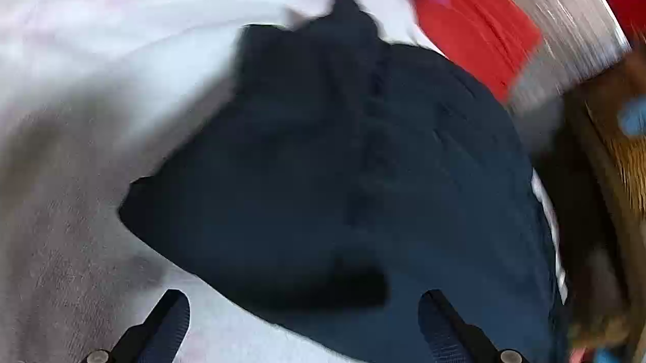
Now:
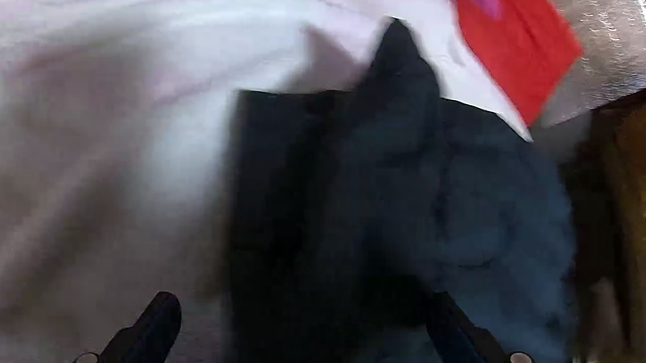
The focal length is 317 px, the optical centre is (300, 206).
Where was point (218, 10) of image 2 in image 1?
out of view
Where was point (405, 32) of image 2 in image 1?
out of view
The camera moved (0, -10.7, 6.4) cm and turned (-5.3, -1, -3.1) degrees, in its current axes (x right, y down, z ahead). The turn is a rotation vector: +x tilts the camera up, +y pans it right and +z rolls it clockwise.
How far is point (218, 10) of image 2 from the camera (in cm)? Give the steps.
Same point in image 1: out of view, so can't triangulate
Estimated depth ≈ 18.2 cm
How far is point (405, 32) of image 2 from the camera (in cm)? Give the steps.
Same point in image 1: out of view, so can't triangulate
Estimated depth ≈ 16.3 cm
